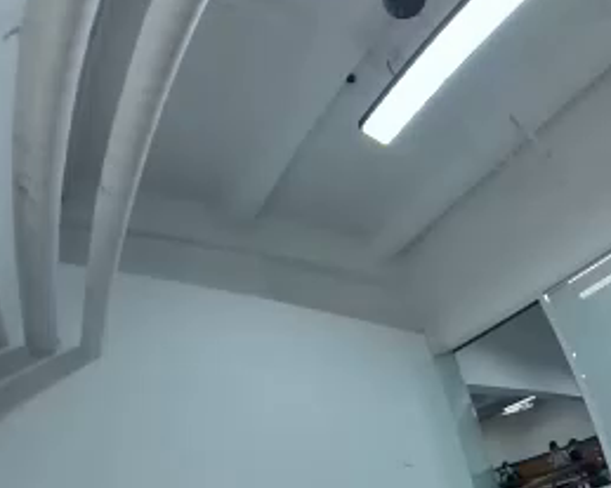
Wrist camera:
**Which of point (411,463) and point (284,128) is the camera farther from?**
point (284,128)

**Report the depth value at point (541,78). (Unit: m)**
2.40 meters

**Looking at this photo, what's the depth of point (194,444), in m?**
1.39 meters

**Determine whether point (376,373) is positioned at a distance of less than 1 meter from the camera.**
no

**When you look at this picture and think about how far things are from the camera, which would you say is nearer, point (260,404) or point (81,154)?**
point (260,404)

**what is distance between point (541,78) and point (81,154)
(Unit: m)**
3.13 meters

